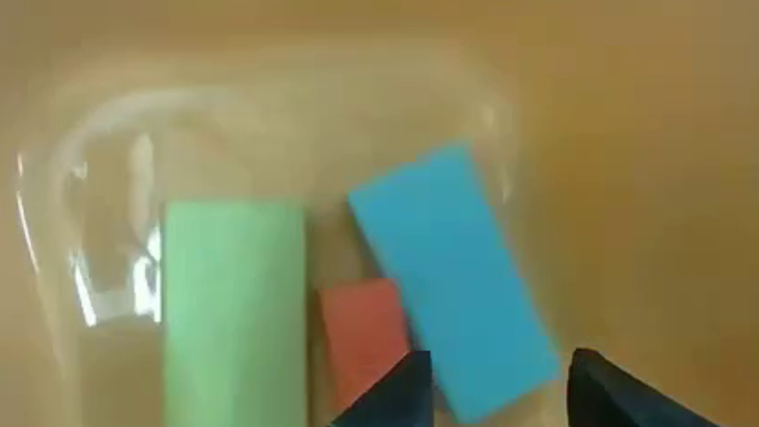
Operator: When the blue block at (x=458, y=304) and the green block at (x=235, y=338) are slid together sideways, which edge of the green block at (x=235, y=338) makes contact, right or left?
Robot: Right.
Operator: Counting objects from the left edge of the photo, would the green block at (x=235, y=338) be counted before the blue block at (x=458, y=304)?
Robot: Yes.
